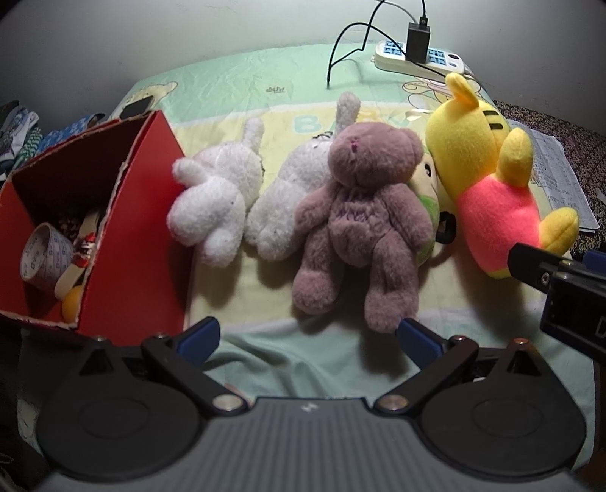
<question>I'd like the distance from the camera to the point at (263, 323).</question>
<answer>23.9 centimetres</answer>
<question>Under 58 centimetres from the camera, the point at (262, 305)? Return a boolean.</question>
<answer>true</answer>
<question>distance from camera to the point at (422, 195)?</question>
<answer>21.7 centimetres</answer>
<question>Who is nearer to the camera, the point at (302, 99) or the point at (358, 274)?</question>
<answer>the point at (358, 274)</answer>
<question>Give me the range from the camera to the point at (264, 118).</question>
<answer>36.8 centimetres</answer>
